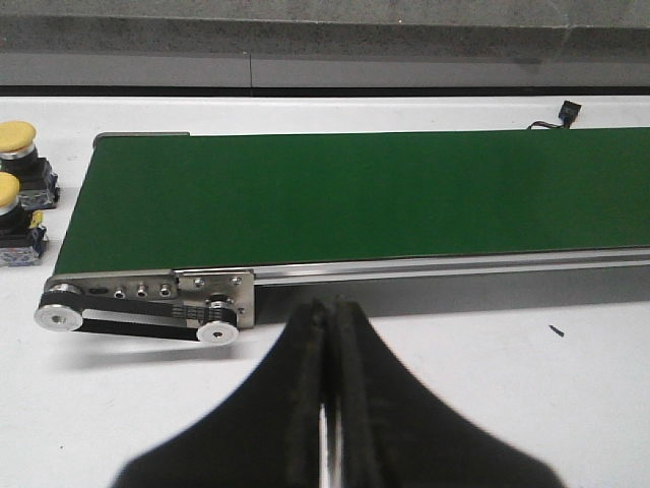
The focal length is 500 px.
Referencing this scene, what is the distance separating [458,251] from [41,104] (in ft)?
1.618

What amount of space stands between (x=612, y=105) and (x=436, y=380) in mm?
500

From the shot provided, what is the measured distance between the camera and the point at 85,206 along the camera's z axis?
1.219 feet

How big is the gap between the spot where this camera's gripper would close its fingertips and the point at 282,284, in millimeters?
245

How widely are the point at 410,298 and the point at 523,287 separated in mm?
104

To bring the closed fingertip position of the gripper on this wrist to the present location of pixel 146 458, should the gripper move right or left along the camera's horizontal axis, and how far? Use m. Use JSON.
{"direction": "left", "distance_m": 0.019}

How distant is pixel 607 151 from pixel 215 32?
0.418m

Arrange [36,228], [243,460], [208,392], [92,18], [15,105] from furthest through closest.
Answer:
[15,105] → [92,18] → [36,228] → [208,392] → [243,460]

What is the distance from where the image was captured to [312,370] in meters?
0.081

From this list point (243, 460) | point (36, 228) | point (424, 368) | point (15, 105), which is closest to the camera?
point (243, 460)

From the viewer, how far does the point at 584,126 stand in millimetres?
627

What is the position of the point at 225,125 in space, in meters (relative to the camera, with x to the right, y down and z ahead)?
(-0.115, -0.112, 0.573)

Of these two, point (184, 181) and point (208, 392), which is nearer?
point (208, 392)

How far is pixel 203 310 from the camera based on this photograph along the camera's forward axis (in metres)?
0.340

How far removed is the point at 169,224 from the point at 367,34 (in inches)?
13.53

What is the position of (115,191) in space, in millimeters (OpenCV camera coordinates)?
(-161, -24, 385)

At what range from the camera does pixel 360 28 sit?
0.570 metres

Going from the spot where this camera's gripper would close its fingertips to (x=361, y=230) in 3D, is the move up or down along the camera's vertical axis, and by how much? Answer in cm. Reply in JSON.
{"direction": "up", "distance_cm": 2.8}

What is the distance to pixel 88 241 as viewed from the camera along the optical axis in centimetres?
34.7

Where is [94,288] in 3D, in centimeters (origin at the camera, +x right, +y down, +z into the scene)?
(-15.1, 4.2, 32.9)

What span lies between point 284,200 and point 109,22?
0.309 m

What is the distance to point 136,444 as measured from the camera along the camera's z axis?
0.324 m

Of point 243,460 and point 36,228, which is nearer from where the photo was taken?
point 243,460

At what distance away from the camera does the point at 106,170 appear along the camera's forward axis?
401 mm

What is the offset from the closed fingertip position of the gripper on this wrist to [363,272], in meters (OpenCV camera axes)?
(0.027, 0.003, 0.246)

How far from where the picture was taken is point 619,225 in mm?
400
